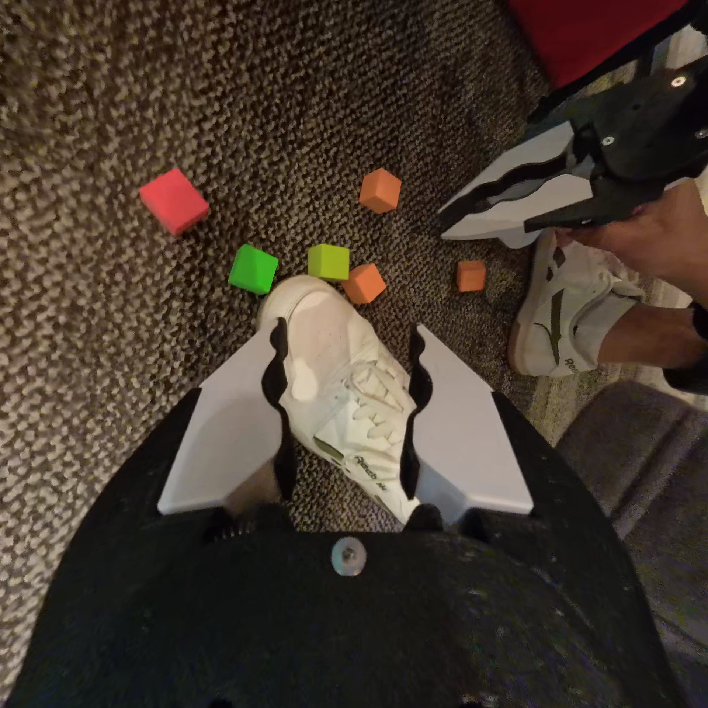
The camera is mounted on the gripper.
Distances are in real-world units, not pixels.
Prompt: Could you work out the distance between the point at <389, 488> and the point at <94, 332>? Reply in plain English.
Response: approx 0.224 m

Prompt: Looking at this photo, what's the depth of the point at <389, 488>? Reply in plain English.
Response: Close to 0.229 m.

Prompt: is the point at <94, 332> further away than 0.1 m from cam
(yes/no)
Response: Yes.

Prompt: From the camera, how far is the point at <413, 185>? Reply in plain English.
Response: Looks like 0.312 m.

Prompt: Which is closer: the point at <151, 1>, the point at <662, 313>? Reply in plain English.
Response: The nearer one is the point at <151, 1>.

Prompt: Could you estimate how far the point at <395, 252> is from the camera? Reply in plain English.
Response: About 0.307 m.

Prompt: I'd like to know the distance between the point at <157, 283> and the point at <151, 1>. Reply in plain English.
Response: 0.168 m

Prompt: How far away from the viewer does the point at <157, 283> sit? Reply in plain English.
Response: The point at <157, 283> sits about 0.196 m away.

